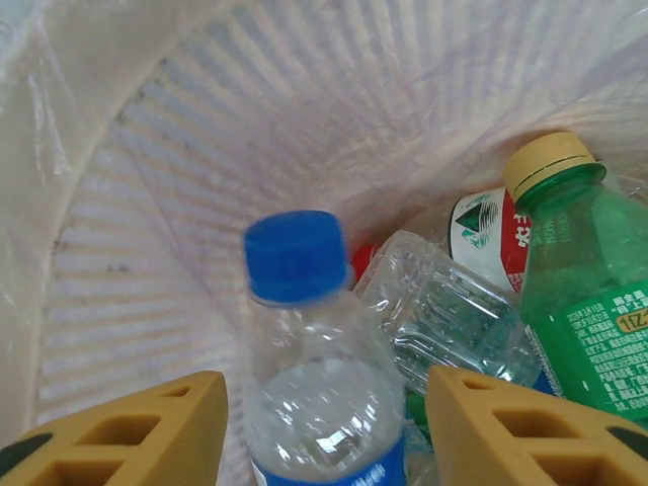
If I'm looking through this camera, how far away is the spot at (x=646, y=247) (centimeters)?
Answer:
approximately 11.1 cm
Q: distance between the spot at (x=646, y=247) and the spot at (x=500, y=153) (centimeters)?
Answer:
approximately 5.9 cm
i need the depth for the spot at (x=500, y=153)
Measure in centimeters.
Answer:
approximately 15.2 cm
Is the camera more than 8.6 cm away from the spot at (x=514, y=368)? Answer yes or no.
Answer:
yes
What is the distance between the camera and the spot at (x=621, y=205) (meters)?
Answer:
approximately 0.123 m
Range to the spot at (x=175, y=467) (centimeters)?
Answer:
approximately 6.5 cm
